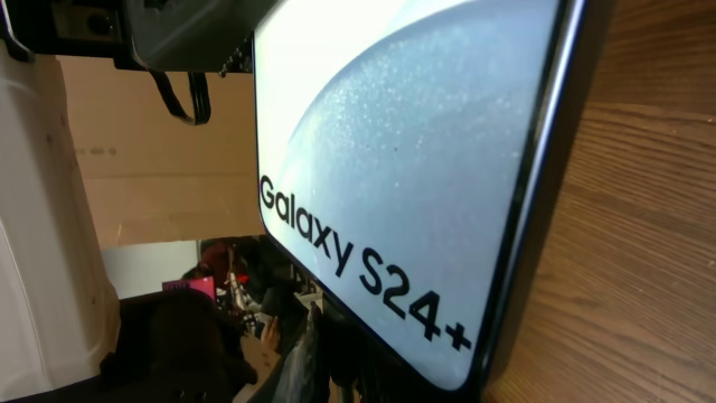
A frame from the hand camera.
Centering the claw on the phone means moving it 9 mm to the right and 64 mm up.
